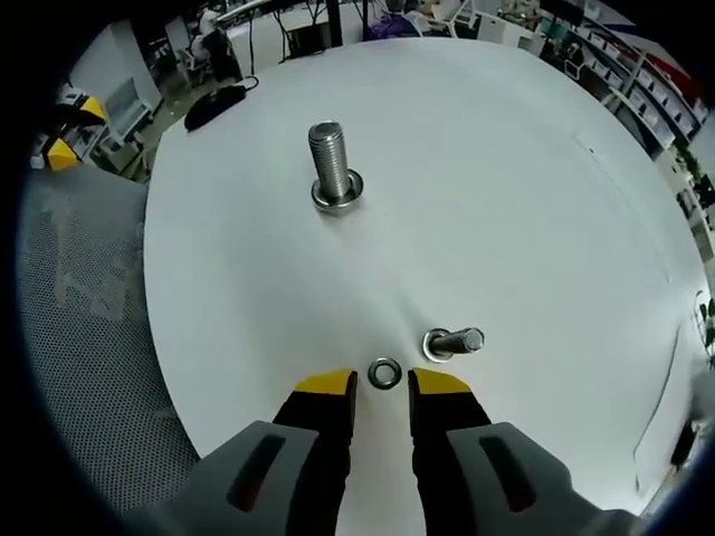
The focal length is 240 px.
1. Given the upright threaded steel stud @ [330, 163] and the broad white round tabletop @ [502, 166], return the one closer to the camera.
The upright threaded steel stud
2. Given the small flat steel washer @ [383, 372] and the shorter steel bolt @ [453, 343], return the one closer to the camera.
The shorter steel bolt
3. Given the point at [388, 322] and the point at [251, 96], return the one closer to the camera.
The point at [388, 322]
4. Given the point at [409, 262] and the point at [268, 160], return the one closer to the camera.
The point at [409, 262]
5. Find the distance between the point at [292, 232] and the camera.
~161 millimetres
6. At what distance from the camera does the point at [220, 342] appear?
~132 millimetres
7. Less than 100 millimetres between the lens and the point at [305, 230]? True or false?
False
